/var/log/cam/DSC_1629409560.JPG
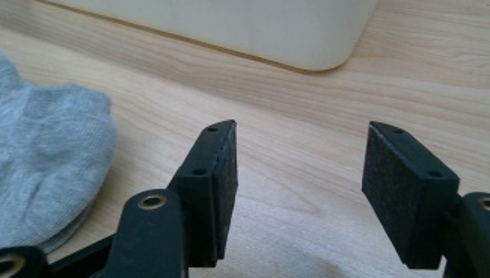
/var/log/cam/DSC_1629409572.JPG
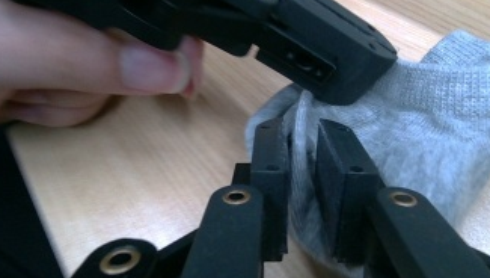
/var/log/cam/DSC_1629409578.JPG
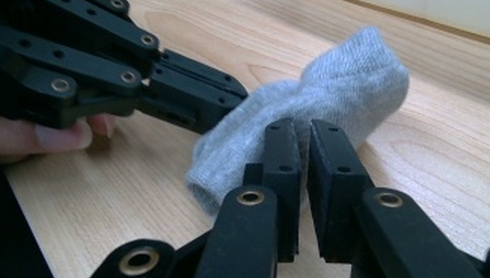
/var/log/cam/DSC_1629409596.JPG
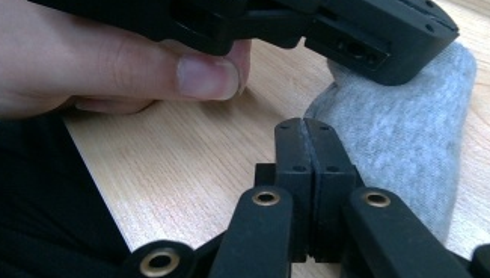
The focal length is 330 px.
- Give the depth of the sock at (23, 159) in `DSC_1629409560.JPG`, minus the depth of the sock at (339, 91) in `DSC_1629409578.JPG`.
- 1.8 inches
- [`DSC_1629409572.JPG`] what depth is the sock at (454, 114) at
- approx. 3.1 inches
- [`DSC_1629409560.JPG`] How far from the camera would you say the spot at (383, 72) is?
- approx. 7.8 inches
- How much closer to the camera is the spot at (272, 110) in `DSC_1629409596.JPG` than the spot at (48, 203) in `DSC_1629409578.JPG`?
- 1.1 inches
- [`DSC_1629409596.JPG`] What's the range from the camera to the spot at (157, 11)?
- approx. 3.2 inches
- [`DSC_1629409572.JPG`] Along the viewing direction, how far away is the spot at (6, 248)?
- approx. 7.2 inches
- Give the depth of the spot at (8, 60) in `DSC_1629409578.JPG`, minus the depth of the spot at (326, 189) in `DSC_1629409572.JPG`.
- 1.1 inches
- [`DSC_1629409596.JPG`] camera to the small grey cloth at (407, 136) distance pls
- approx. 3.5 inches
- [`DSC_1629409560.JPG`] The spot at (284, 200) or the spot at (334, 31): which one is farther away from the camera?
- the spot at (334, 31)
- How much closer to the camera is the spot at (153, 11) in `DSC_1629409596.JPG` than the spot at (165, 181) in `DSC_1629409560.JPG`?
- 2.7 inches
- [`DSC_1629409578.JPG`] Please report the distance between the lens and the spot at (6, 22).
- approx. 5.0 inches
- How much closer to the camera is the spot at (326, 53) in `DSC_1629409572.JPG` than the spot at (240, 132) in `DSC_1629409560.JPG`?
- 3.1 inches
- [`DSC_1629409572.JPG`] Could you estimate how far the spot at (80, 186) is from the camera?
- approx. 5.5 inches
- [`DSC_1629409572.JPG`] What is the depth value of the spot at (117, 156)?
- approx. 5.7 inches
